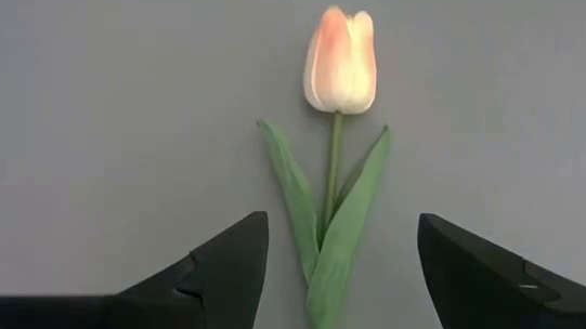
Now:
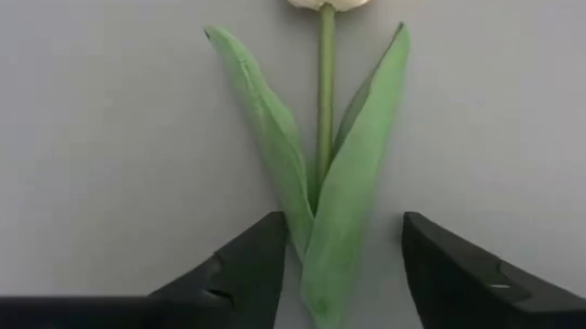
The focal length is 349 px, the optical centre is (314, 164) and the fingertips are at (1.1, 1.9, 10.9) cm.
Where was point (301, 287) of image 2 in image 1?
[306, 301]
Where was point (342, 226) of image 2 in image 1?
[338, 259]
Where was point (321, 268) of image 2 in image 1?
[322, 289]
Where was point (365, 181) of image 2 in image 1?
[356, 228]
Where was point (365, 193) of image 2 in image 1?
[356, 235]
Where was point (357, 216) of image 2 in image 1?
[350, 252]
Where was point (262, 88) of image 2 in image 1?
[291, 162]
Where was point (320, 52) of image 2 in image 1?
[331, 140]
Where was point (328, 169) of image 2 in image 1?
[331, 220]
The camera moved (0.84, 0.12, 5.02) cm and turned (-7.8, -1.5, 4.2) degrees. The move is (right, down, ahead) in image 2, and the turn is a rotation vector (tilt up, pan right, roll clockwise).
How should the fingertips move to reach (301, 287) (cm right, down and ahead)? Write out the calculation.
Match in image 1: (306, 301)
Lens distortion: small
With the camera's turn undone = (306, 301) rotated by (7.8, 1.5, -4.2) degrees = (323, 249)
Disparity in y = 249 - 287 = -38 px
Pixels from centre = 249 - 164 = 85 px
Depth = (focal length × move down - pixels from centre × move ahead) / disparity = (349 × 0.12 - 85 × 5.02) / (-38) = (41.88 - 426.7) / (-38) = -384.82 / (-38) = 10.1 cm
Right of the camera = (x - centre x) × depth / focal length = (301 - 314) × 10.1 / 349 = -0.4 cm
Down from the camera = (y - centre y) × depth / focal length = (287 - 164) × 10.1 / 349 = 3.6 cm
From the fingertips = (right, down, depth) - fingertips = (-0.4, 3.6, 10.1) - (1.1, 1.9, 10.9) = (-1.5, 1.7, -0.8) cm
Between the fingers? maybe
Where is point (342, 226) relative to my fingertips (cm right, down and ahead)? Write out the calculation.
Match in image 1: (338, 259)
Lens distortion: small
With the camera's turn undone = (338, 259) rotated by (7.8, 1.5, -4.2) degrees = (351, 207)
Disparity in y = 207 - 226 = -19 px
Pixels from centre = 207 - 164 = 43 px
Depth = (focal length × move down - pixels from centre × move ahead) / disparity = (349 × 0.12 - 43 × 5.02) / (-19) = (41.88 - 215.86) / (-19) = -173.98 / (-19) = 9.2 cm
Right of the camera = (x - centre x) × depth / focal length = (342 - 314) × 9.2 / 349 = 0.7 cm
Down from the camera = (y - centre y) × depth / focal length = (226 - 164) × 9.2 / 349 = 1.6 cm
From the fingertips = (right, down, depth) - fingertips = (0.7, 1.6, 9.2) - (1.1, 1.9, 10.9) = (-0.4, -0.3, -1.7) cm
Between the fingers? yes
